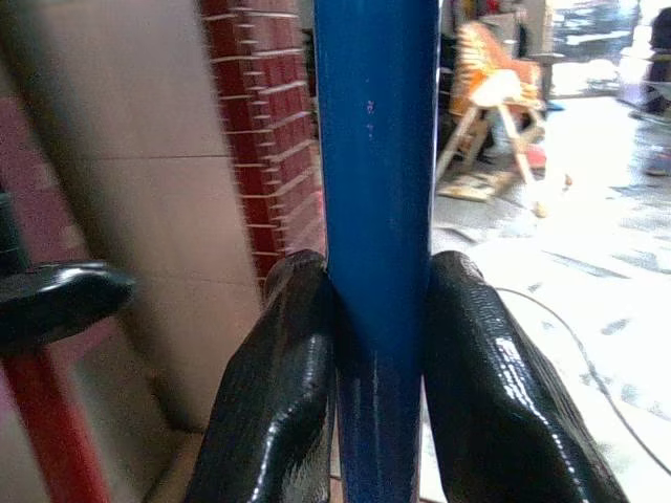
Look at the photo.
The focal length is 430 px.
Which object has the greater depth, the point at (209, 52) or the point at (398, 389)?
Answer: The point at (209, 52)
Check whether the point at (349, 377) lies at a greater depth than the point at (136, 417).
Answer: No
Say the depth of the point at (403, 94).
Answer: 68mm
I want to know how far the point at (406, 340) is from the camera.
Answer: 81mm
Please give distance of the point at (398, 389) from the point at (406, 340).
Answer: 12mm
